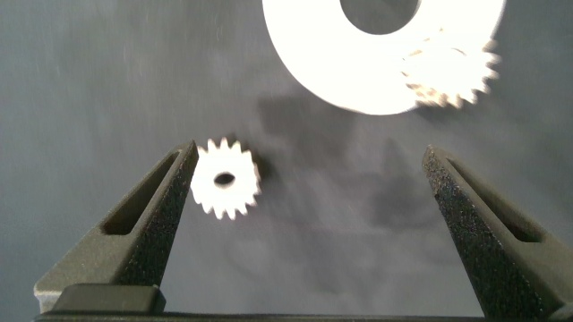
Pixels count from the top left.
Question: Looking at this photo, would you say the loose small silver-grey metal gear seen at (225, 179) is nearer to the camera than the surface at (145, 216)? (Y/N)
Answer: N

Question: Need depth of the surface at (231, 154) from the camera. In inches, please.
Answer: roughly 6.7 inches

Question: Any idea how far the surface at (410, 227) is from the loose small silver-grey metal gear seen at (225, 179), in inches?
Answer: roughly 5.2 inches

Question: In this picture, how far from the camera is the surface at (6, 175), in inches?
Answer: roughly 7.8 inches

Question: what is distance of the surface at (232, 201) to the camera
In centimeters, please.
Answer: roughly 17.5 centimeters

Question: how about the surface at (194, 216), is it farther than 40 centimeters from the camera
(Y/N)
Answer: N

